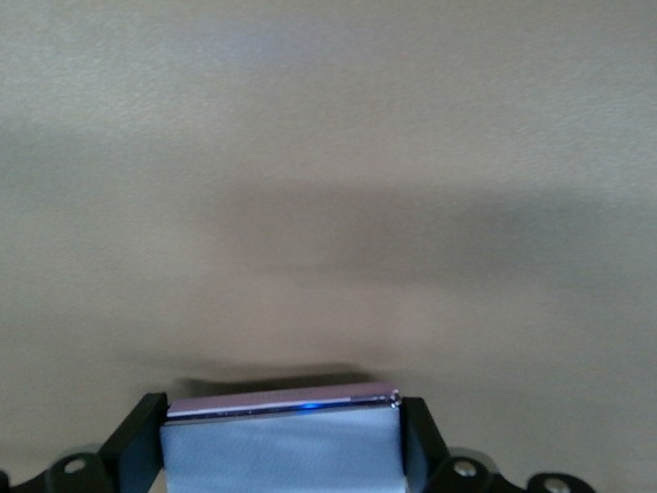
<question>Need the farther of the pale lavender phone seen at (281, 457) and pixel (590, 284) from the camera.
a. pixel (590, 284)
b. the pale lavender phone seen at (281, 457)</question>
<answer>a</answer>
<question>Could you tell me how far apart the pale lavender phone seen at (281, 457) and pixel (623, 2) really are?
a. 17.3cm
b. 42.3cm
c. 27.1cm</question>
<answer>a</answer>
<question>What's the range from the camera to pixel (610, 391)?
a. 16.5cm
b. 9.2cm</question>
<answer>a</answer>
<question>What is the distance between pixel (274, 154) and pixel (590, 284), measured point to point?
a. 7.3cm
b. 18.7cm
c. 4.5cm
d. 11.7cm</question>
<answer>d</answer>
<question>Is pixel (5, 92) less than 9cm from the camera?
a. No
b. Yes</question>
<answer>a</answer>
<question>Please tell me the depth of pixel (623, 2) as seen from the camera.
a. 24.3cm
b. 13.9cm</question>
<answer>b</answer>
